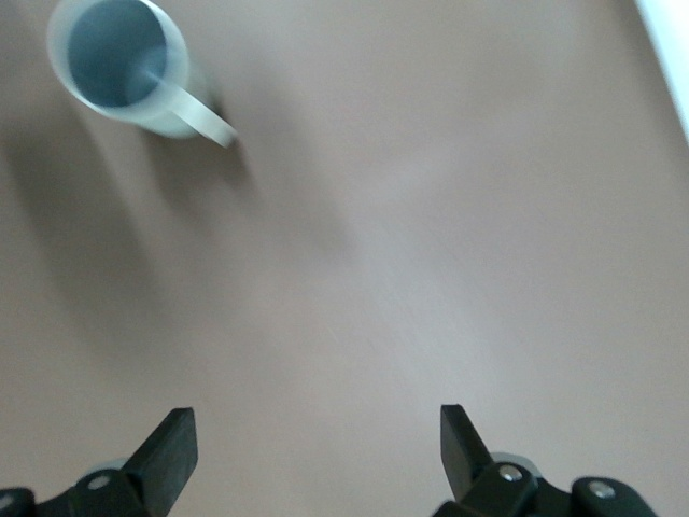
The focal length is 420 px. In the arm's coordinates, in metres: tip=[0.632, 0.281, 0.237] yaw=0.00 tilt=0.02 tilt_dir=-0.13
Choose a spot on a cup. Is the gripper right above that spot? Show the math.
Cup: pixel (118, 53)
Where the gripper would land: (328, 295)
Error right in the image ≈ -0.160 m
Error up in the image ≈ 0.205 m
Image right, in the arm's axes = (cos(yaw), sin(yaw)) = (cos(0.00), sin(0.00)) = (1.000, 0.000)
Image up, in the arm's axes = (-sin(yaw), cos(yaw)) = (0.000, 1.000)
Move = error right × image right + error up × image up = -0.160 × (1.000, 0.000) + 0.205 × (0.000, 1.000) = (-0.160, 0.205) m
New position = tip + move = (0.632, 0.281) + (-0.160, 0.205) = (0.472, 0.486) m
Distance to move = √((-0.160)² + 0.205²) = 0.260 m
Lined up (within 0.02 m)? 0.260 ≥ 0.02, so no
